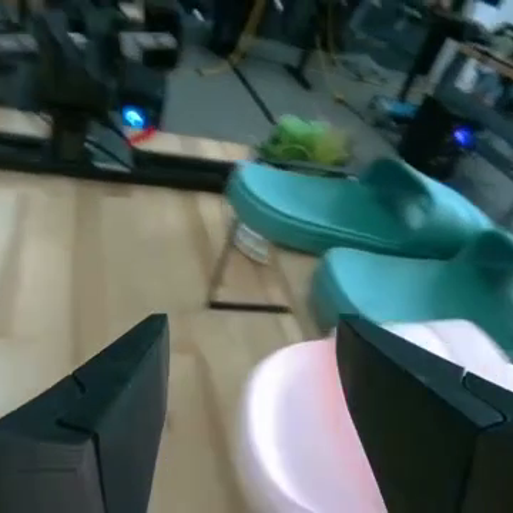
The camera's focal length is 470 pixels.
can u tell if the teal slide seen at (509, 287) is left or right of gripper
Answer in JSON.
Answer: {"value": "right"}
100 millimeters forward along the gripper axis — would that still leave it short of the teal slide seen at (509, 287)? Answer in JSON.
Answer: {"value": true}
